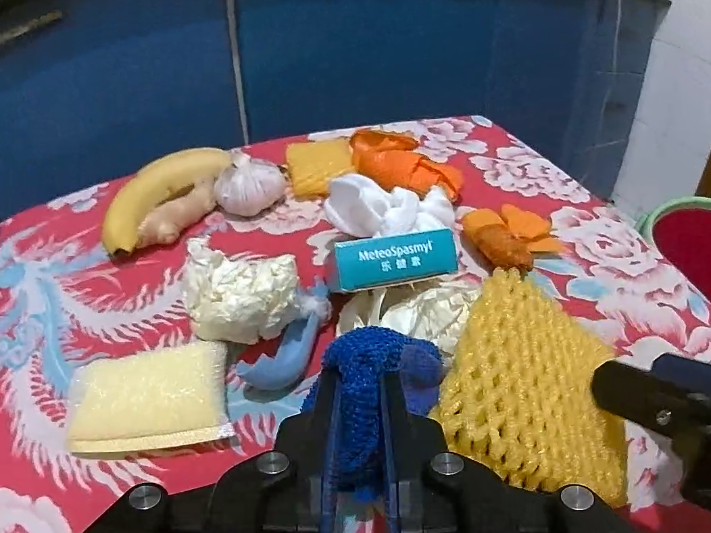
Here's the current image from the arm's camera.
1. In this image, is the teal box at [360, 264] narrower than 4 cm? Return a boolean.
True
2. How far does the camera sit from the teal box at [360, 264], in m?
0.16 m
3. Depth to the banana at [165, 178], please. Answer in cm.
31 cm
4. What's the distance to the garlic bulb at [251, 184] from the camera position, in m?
0.29 m
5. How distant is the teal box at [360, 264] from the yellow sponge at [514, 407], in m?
0.08 m
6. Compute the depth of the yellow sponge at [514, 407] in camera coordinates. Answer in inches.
5 in
